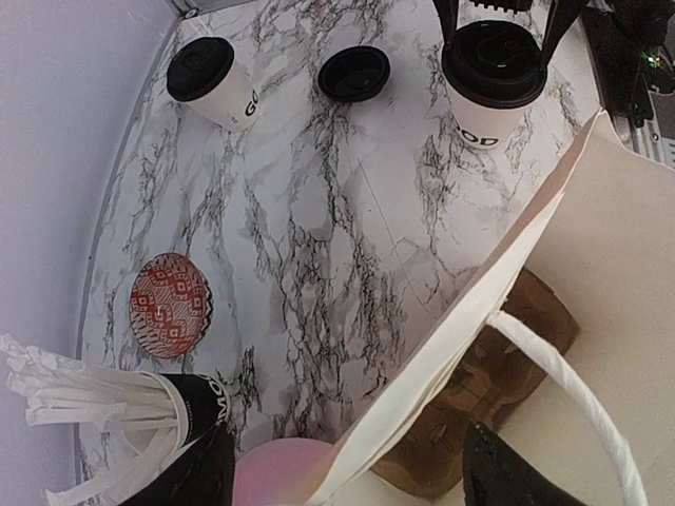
Prompt: Estimate the true distance between pixel <231, 102> and pixel <254, 369>.
Response: 30.7 cm

Prompt: Can you tell how far pixel <583, 76> is from the camera?
Response: 33.7 cm

Prompt: Does pixel <363, 443> or pixel <509, 93> sit farther from the camera?
Response: pixel <509, 93>

Prompt: Say the depth of pixel <219, 85>.
Response: 34.0 cm

Prompt: Find the distance between pixel <231, 102> and the camera.
Response: 37.7 cm

